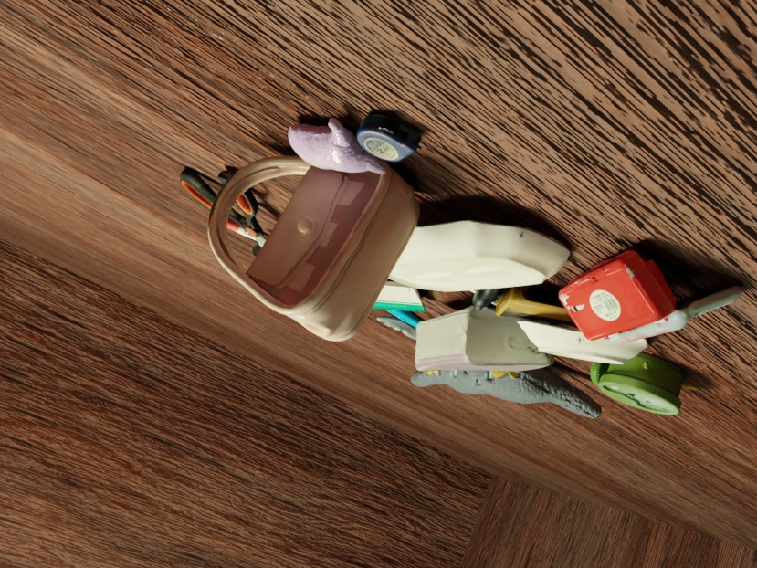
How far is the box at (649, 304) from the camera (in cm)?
90.2
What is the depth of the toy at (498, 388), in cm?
144.2
